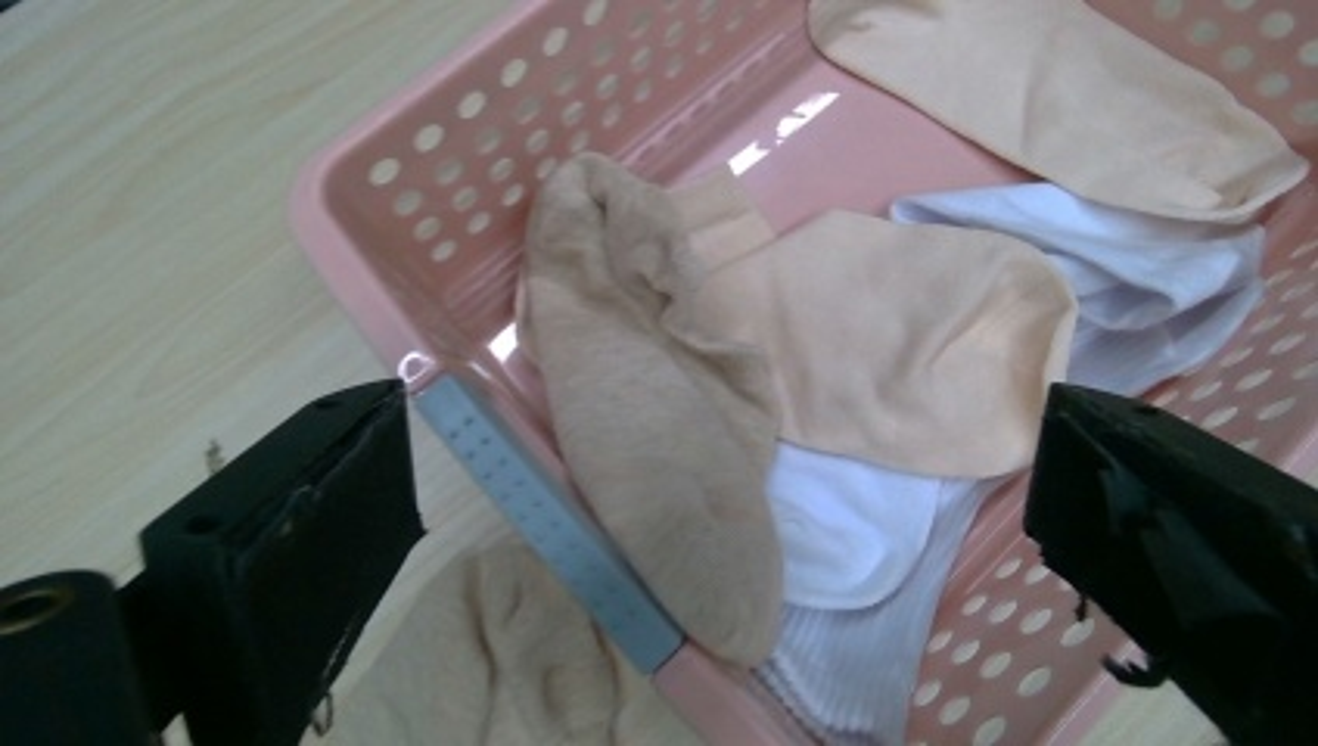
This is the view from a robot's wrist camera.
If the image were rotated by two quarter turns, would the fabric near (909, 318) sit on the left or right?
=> left
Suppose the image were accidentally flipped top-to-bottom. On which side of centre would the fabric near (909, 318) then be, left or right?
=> right
